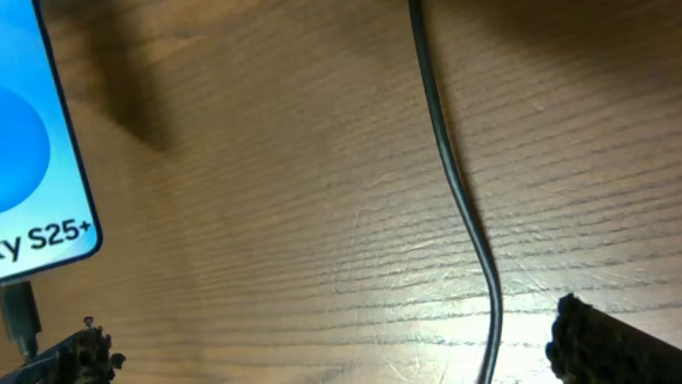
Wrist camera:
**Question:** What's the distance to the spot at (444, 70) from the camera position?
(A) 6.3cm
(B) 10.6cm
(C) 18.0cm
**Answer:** (C) 18.0cm

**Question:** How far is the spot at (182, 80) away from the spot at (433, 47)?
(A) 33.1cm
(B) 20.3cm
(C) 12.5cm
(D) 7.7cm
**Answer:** (C) 12.5cm

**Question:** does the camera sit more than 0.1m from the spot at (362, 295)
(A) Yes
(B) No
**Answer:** (A) Yes

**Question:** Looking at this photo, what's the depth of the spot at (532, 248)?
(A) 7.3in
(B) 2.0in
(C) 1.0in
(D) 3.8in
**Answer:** (A) 7.3in

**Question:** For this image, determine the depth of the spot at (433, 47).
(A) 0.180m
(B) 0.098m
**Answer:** (A) 0.180m

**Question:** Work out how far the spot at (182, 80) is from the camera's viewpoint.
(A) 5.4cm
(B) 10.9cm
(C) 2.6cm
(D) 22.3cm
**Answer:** (D) 22.3cm

